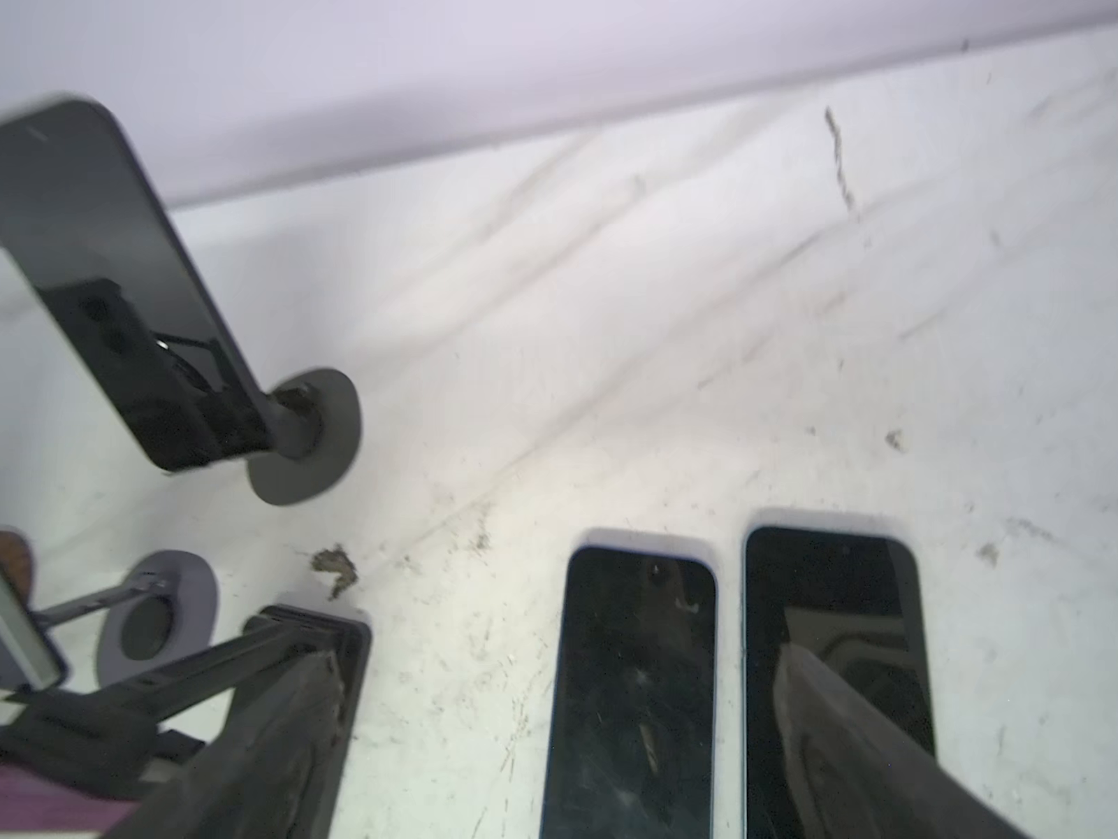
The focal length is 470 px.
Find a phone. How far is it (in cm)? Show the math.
Location: (634, 697)
Edge pixels: (554, 692), (714, 697)
Apparent span = √((714 - 554)² + (697 - 692)²) = 160 px
Real span ≈ 7.1 cm
Depth = focal length · real span / apparent span = 470 · 7.1 / 160 = 20.9 cm
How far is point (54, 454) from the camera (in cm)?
34.5
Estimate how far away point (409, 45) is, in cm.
31.4
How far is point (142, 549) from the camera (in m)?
0.302
